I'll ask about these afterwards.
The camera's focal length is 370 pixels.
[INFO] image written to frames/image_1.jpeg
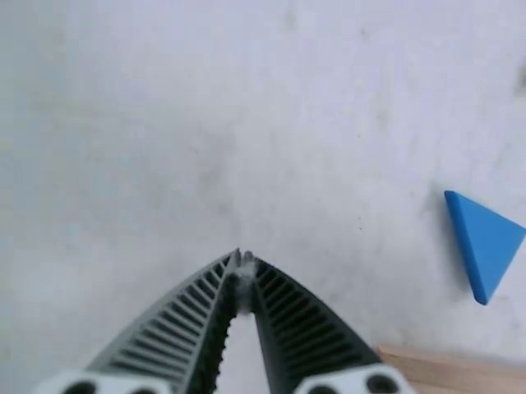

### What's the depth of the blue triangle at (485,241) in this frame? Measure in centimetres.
Maybe 14.4 centimetres.

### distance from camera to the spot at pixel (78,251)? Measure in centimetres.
The camera is 15.0 centimetres from the spot at pixel (78,251).

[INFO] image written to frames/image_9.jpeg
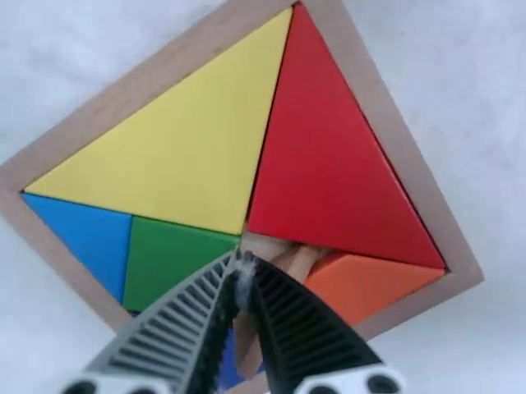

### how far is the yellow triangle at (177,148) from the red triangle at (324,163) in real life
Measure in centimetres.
4.6 centimetres

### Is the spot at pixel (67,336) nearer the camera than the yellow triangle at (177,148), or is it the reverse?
The yellow triangle at (177,148) is closer.

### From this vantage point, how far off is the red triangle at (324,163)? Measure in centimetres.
I'd estimate 11.6 centimetres.

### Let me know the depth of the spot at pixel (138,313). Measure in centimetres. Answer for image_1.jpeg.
That's 15.2 centimetres.

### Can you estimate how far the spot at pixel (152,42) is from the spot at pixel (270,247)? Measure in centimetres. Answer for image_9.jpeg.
approx 7.5 centimetres

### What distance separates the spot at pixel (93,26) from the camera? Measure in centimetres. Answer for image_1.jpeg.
The camera is 14.4 centimetres from the spot at pixel (93,26).

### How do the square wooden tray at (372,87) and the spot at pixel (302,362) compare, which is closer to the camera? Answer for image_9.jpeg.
Should be the spot at pixel (302,362).

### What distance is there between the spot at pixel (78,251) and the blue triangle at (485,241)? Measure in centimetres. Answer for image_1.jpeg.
I'd say 16.0 centimetres.

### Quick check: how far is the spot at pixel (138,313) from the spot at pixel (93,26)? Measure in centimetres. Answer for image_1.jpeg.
They're about 11.5 centimetres apart.

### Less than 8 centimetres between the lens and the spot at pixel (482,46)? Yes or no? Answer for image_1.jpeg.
no

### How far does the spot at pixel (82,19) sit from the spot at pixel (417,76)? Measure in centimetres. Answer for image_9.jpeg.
Roughly 10.4 centimetres in a straight line.

